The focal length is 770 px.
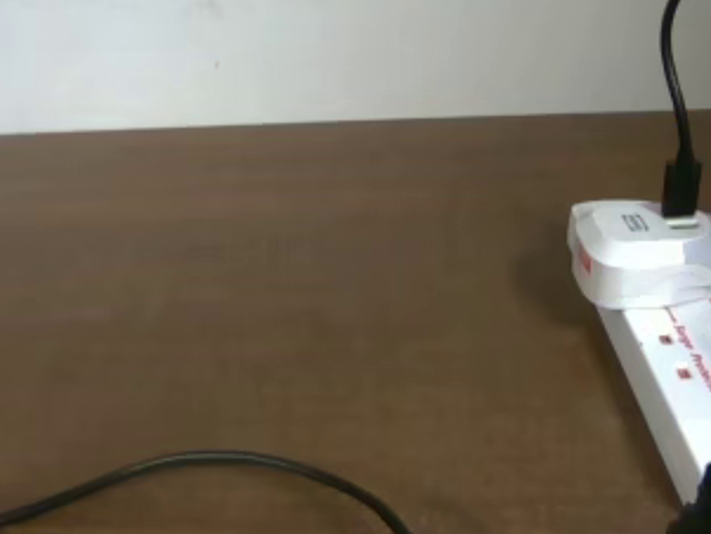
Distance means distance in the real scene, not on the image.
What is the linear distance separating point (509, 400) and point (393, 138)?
29.5cm

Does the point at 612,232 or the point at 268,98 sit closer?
the point at 612,232

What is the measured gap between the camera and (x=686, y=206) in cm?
36.6

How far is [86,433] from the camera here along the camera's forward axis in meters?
0.340

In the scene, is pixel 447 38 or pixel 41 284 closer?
pixel 41 284

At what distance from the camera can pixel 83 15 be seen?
0.569 metres

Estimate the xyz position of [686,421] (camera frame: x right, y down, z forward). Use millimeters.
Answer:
(128, 60, 306)

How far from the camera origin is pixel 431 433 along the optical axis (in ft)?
1.108

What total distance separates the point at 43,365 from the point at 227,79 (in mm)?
303

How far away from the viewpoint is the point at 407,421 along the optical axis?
343 mm

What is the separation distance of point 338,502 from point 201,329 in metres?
0.132

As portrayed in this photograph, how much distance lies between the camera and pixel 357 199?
20.20 inches

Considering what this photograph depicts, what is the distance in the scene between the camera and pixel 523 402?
13.86 inches

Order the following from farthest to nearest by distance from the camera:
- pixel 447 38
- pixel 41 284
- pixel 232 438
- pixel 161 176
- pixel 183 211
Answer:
pixel 447 38 → pixel 161 176 → pixel 183 211 → pixel 41 284 → pixel 232 438

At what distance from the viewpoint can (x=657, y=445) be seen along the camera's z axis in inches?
12.85

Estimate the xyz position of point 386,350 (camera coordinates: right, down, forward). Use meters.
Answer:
(0.015, 0.041, 0.383)

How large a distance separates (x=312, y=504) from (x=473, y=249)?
0.203m

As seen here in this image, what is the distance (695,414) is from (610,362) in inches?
2.67

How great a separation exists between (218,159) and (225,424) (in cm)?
27.6

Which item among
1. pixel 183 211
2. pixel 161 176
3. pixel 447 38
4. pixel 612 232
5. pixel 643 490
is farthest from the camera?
pixel 447 38

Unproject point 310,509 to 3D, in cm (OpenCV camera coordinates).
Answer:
(-1.8, 9.4, 30.5)

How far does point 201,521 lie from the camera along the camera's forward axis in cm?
30.1
